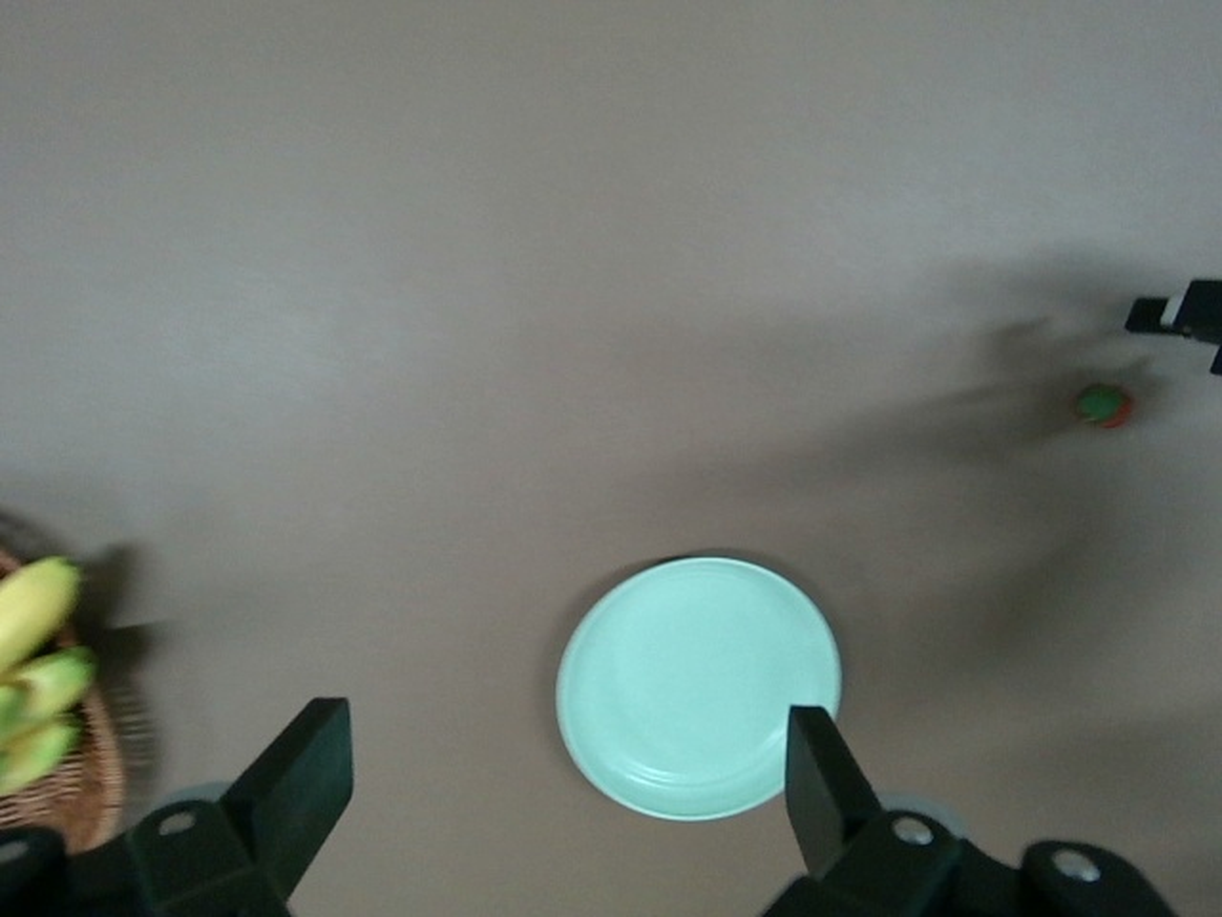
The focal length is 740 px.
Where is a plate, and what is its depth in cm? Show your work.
Position in the image: (690, 663)
Endpoints: (614, 798), (776, 573)
Apparent span = √((776 − 614)² + (798 − 573)²) = 277 px
Actual span ≈ 20.2 cm
Depth = focal length × actual span ÷ apparent span = 740 × 20.2 ÷ 277 = 54.0 cm
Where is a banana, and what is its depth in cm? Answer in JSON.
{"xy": [35, 593], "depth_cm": 43.5}
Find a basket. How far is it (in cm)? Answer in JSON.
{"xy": [73, 801], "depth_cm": 50.8}
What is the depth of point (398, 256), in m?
0.477
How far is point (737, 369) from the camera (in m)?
0.508
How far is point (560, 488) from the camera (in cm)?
51.2
